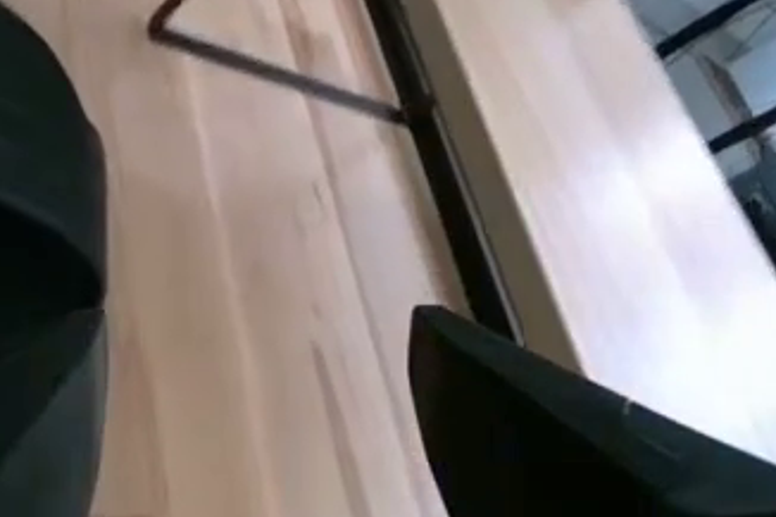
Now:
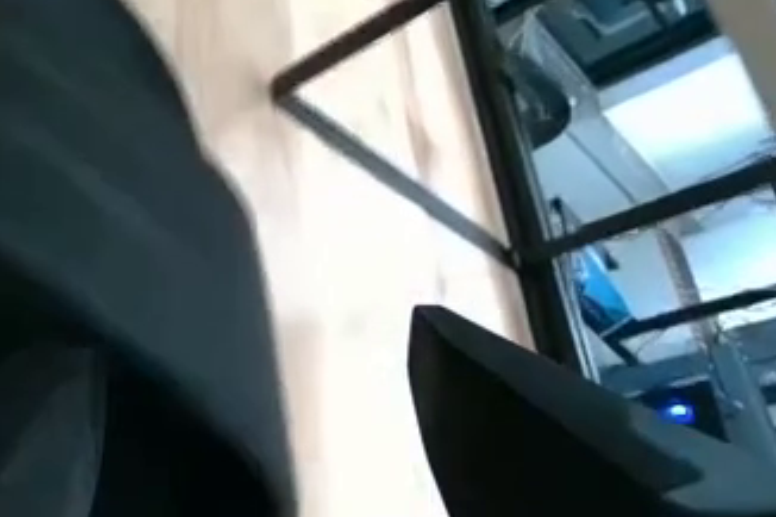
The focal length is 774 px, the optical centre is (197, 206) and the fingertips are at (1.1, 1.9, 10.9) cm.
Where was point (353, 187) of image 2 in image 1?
[233, 90]
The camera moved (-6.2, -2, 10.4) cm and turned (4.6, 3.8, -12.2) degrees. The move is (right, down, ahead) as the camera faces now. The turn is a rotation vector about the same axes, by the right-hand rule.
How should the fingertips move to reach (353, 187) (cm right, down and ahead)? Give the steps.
In image 1: (233, 90)
Lens distortion: small
Without the rotation = (233, 90) rotated by (-4.6, -3.8, 12.2) degrees = (199, 157)
Disparity in x = 199 - 353 = -154 px
Pixels from centre = 199 - 197 = 2 px
Depth = (focal length × move right - pixels from centre × move ahead) / disparity = (774 × (-6.2) - 2 × 10.4) / (-154) = (-4798.8 - 20.8) / (-154) = -4819.6 / (-154) = 31.3 cm
Right of the camera = (x - centre x) × depth / focal length = (353 - 197) × 31.3 / 774 = 6.3 cm
Down from the camera = (y - centre y) × depth / focal length = (187 - 206) × 31.3 / 774 = -0.8 cm
Offset = (right, down, depth) - fingertips = (6.3, -0.8, 31.3) - (1.1, 1.9, 10.9) = (5.2, -2.7, 20.4) cm
Would the fingertips close on that exact spot? no
